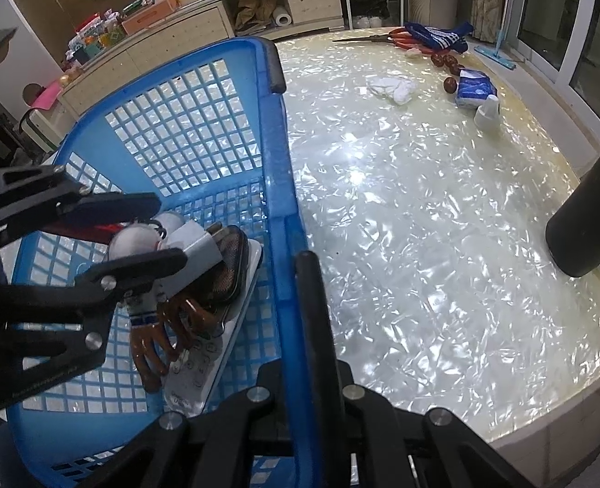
Prompt: I want to know how far the spot at [325, 265] is from the camera. I need it in millimeters. Leave out the unit.
Response: 220

Prompt: Which is nearer to us in this shot, the spot at [188, 184] or the spot at [147, 208]?
Response: spot at [147, 208]

Prompt: From the spot at [325, 265], how far is the spot at [429, 130] (millimeters)? Leave out the unit.
Response: 190

Prompt: how far past the spot at [91, 356] is the spot at [429, 130], depth-wise
I need it in millimeters. Leave out the unit.
Response: 197

Prompt: Which is further off, the spot at [215, 294] or the spot at [335, 179]?
Response: spot at [335, 179]

Prompt: How far are the spot at [188, 184] and the spot at [215, 294] from each other (millimeters)? Leave out the unit.
Response: 142

